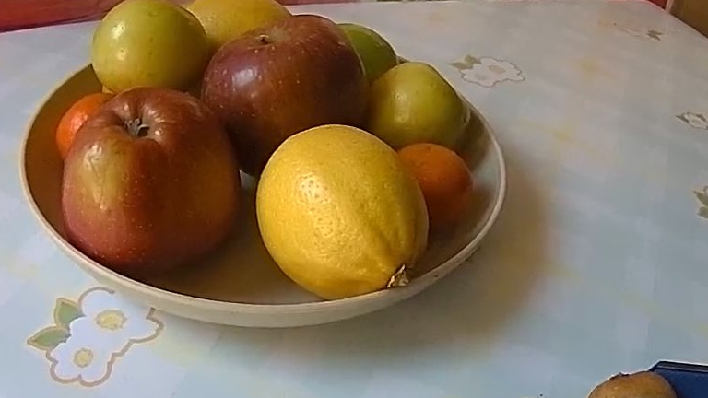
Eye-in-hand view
- To get rid of the green apple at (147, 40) with a single half-width crop, which side should I cut away, left or right?
- left
- Assuming grippers parked at each side edge of the image and the closer one picks things up, will the right gripper pick up the green apple?
- no
